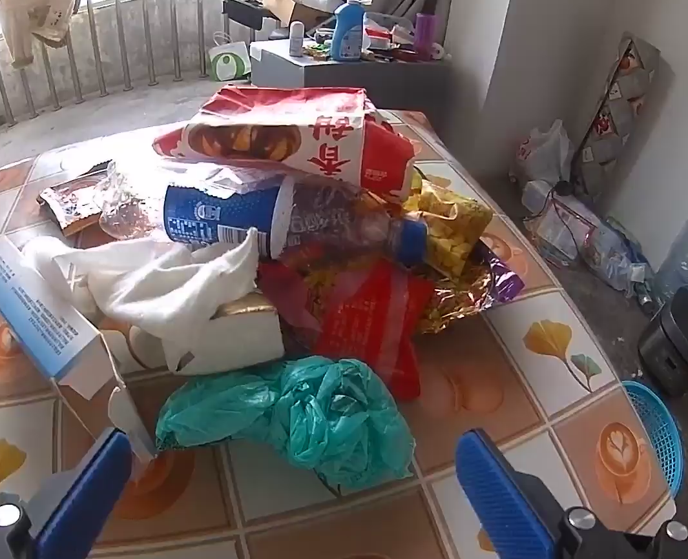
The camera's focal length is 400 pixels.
How much larger is the depth of the red wrapper near (369, 319) than that of the white cloth near (185, 284)? Tell me briefly.
It's 0.052m deeper.
How much larger is the depth of the red-white snack bag near (289, 132) than that of the crumpled teal plastic bag near (307, 414)? Tell me briefly.
It's 0.063m deeper.
Which sits closer to the camera, the crushed blue-labelled bottle near (281, 216) or the blue carton near (37, 310), in this frame? Tell me briefly.
Pretty sure it's the blue carton.
I'm trying to figure out how much farther back pixel (543, 30) is than pixel (537, 386). Any idea? Tell me briefly.
Around 0.822m, I think.
Find the depth of pixel (501, 120). Tell me briefly.
About 1.297m.
is pixel (68, 213) closer than 0.2m to the camera
No
